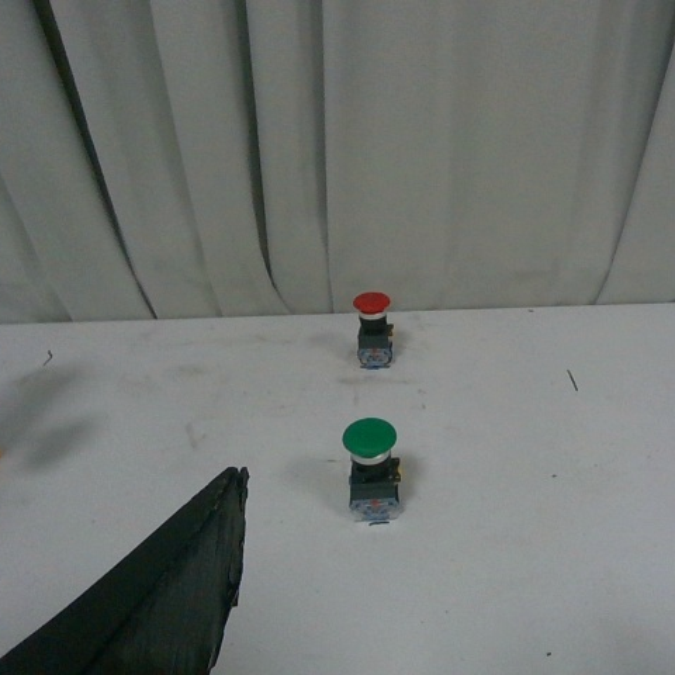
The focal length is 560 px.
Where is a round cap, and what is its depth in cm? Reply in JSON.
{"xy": [370, 439], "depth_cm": 39.2}
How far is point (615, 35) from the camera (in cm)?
52.4
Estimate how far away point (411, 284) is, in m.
0.690
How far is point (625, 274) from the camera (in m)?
0.680
